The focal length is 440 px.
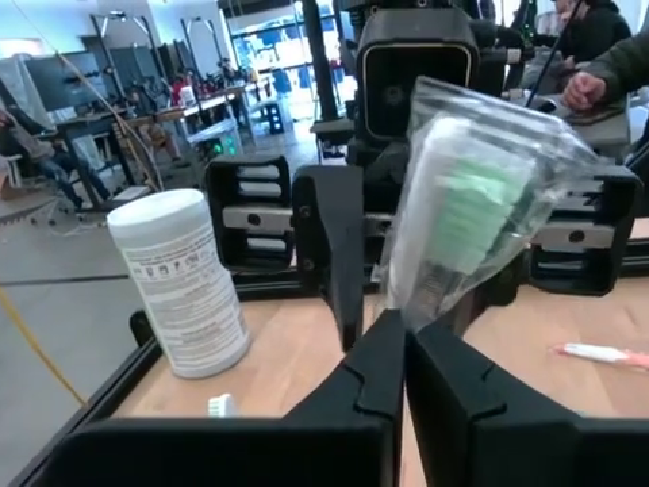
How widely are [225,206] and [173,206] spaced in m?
0.306

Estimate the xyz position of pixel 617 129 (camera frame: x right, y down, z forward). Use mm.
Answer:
(633, -248, 895)

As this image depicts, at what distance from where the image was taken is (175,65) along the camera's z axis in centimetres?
485.8

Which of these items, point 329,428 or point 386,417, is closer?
point 329,428

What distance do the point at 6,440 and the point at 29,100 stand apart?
11.016 feet

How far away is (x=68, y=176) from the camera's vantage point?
4542 mm

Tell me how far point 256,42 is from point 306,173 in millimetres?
5372

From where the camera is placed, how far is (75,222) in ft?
15.103

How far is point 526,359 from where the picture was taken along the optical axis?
453 millimetres

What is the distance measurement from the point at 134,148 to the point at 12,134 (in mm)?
1164

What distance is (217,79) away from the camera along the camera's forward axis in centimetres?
503.0

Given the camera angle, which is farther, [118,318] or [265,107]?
[265,107]

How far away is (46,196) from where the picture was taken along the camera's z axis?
5.070 metres

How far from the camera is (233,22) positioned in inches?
196.65

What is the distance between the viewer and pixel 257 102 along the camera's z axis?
5.146 meters

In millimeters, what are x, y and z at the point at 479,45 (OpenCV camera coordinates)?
(64, -82, 177)

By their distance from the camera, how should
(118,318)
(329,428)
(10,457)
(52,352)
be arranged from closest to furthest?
(329,428), (10,457), (52,352), (118,318)

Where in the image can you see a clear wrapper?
(457, 203)
